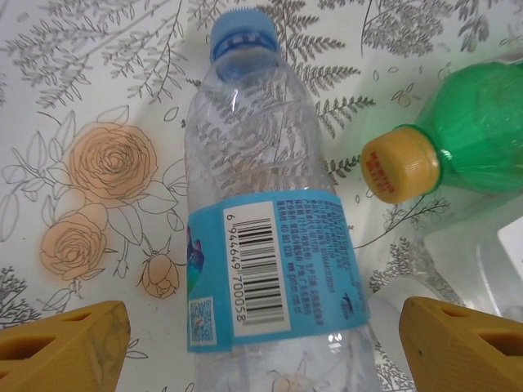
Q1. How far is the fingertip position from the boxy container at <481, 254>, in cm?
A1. Something like 10.1 centimetres.

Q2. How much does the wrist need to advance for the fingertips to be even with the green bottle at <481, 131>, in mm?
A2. About 58 millimetres along the axis.

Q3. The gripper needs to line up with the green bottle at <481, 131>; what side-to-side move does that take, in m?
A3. Approximately 0.087 metres right.

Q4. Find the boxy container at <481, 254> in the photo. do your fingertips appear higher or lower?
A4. The fingertips are lower in the photo.

